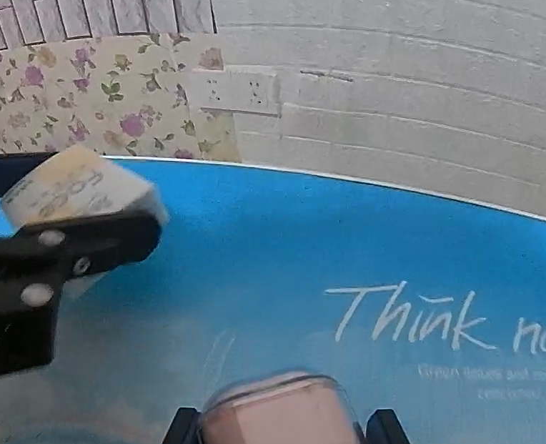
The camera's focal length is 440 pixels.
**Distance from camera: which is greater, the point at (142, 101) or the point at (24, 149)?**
the point at (24, 149)

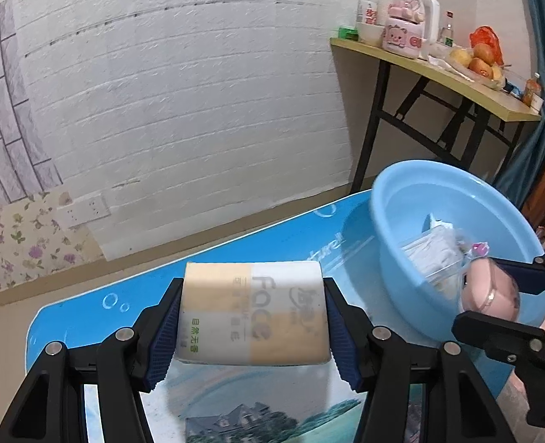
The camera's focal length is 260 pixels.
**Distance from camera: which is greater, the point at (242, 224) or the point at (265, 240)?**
the point at (242, 224)

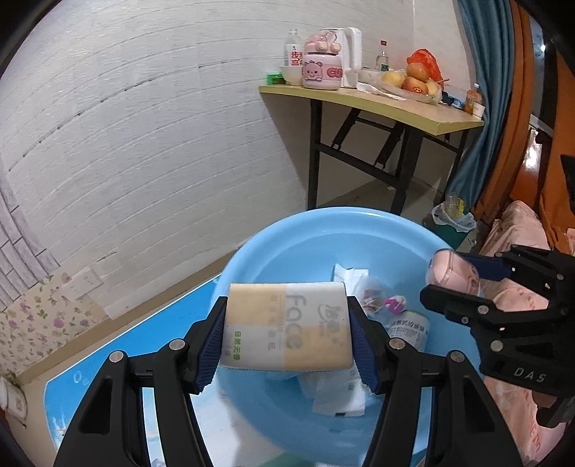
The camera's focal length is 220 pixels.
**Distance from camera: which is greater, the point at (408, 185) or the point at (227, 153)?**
the point at (227, 153)

